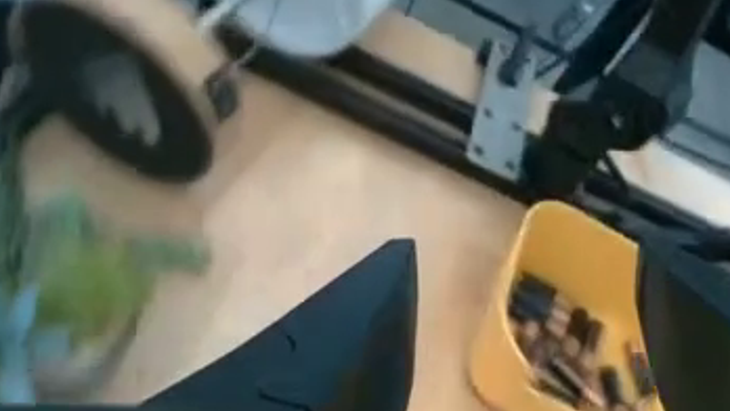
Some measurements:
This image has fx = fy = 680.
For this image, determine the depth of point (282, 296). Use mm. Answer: about 465 millimetres
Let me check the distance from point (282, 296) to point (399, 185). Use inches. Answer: about 5.7 inches
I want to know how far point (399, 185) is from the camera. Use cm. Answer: about 55.9 centimetres
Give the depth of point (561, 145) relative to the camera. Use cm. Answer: about 55.1 centimetres
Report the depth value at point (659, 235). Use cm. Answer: about 59.0 centimetres
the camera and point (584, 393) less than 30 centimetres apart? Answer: nope
